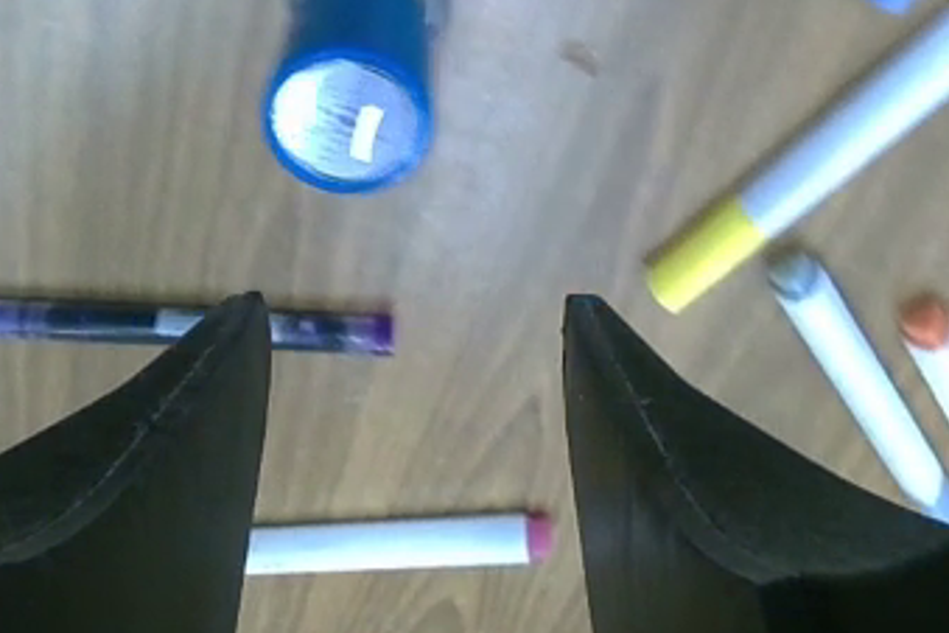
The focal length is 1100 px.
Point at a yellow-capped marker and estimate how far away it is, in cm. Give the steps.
Pixel: (886, 102)
Edge pixels: (853, 81), (900, 137)
Apparent span = √((900 - 853)² + (137 - 81)²) = 73 px
True span ≈ 1.6 cm
Distance = focal length × true span / apparent span = 1100 × 1.6 / 73 = 24.1 cm
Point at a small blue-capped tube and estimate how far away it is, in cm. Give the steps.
Pixel: (354, 60)
Edge pixels: (285, 36), (433, 53)
Apparent span = √((433 - 285)² + (53 - 36)²) = 149 px
True span ≈ 2.4 cm
Distance = focal length × true span / apparent span = 1100 × 2.4 / 149 = 17.7 cm
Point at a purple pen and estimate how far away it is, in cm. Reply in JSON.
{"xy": [158, 323], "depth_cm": 27.2}
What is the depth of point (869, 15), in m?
0.23
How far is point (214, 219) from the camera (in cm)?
26.4
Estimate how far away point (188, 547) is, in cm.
10.5
